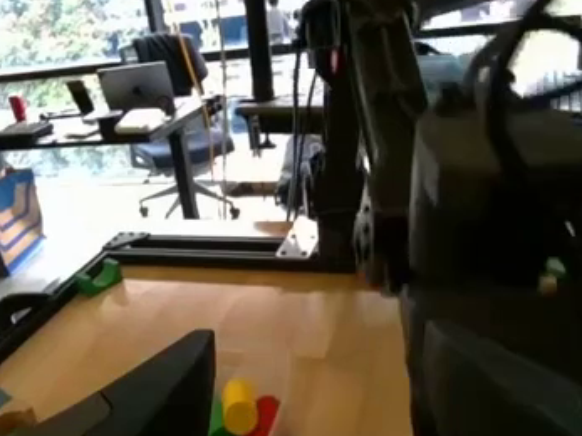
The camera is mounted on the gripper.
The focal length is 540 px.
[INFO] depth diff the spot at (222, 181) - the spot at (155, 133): 1.30 m
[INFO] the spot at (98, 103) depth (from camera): 2.63 m
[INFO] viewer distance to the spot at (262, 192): 3.55 m
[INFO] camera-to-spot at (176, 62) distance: 2.68 m
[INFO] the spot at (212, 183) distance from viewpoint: 3.29 m
